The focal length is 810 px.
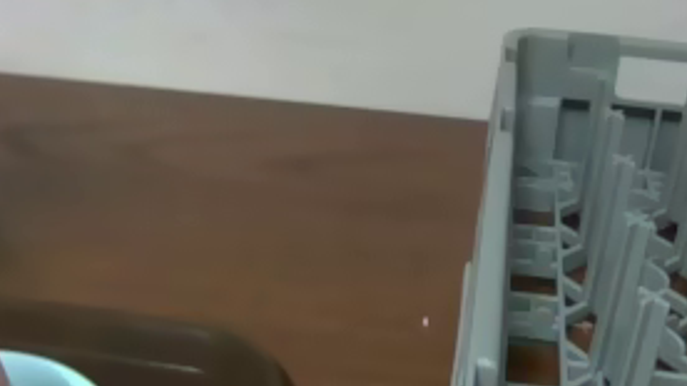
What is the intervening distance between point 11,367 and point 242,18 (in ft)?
1.209

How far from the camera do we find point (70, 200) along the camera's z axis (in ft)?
1.639

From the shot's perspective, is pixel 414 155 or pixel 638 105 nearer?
pixel 638 105

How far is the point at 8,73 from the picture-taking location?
671mm

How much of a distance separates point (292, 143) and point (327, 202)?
0.088 m

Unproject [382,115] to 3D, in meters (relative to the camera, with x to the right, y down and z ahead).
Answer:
(0.031, -0.058, 0.618)

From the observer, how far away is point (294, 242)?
461 mm

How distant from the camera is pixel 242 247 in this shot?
0.455 meters

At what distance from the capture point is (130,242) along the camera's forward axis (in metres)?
0.459

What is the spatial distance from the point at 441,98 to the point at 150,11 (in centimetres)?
22.4

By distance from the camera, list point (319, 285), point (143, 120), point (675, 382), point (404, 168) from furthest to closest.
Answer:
point (143, 120) > point (404, 168) > point (319, 285) > point (675, 382)

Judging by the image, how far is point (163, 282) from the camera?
1.396 ft

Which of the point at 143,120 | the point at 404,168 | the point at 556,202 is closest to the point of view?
the point at 556,202

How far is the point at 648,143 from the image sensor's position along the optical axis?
49.2 centimetres

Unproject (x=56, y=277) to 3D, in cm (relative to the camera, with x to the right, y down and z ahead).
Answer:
(-14.4, 4.4, 42.9)

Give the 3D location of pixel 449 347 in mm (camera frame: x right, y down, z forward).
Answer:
(51, 74, 381)

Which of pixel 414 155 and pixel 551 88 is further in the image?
pixel 414 155

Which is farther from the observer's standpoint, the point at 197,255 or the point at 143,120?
the point at 143,120

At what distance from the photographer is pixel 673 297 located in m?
0.406

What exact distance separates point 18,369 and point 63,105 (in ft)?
1.179

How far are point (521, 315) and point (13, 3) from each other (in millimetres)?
466

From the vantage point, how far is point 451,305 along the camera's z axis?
1.350 ft

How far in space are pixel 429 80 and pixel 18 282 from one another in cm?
31.7
